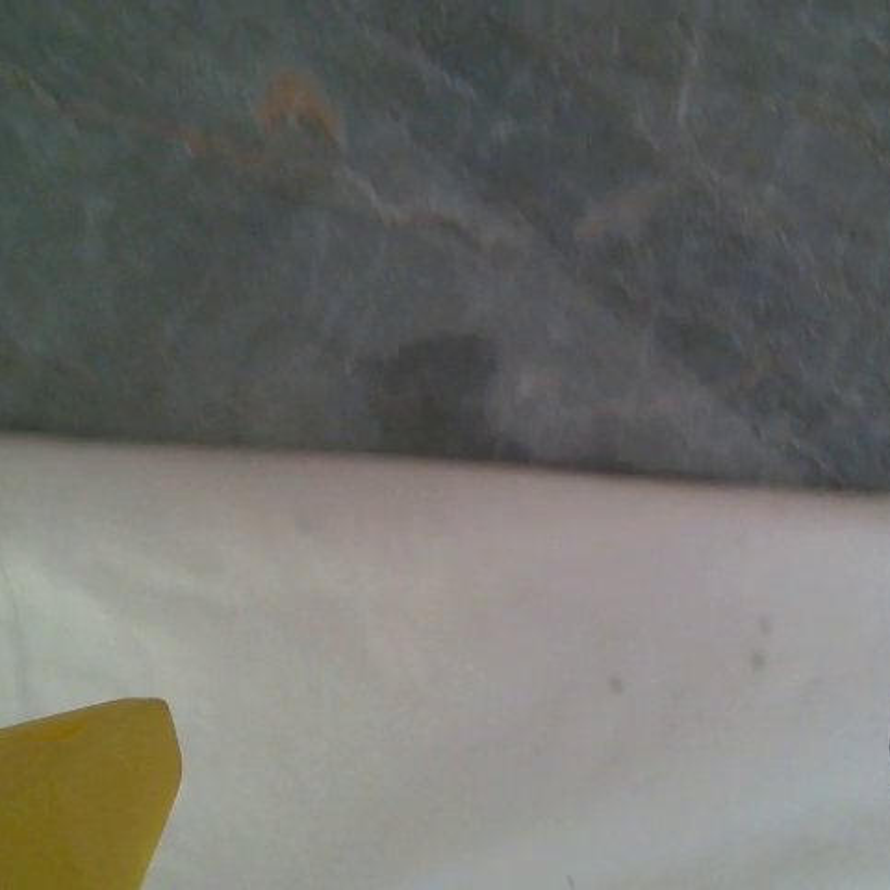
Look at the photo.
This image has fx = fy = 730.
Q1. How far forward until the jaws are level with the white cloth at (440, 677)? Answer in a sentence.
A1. The fingertips would come level with the white cloth at (440, 677) after a forward move of 6.4 cm.

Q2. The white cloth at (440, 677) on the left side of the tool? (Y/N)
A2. Y.

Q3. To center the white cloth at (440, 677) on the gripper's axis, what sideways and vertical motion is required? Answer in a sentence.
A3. In the gripper's frame, pointing the fingers straight at the white cloth at (440, 677) calls for a shift of 2.2 cm to the left and 5.5 cm down.

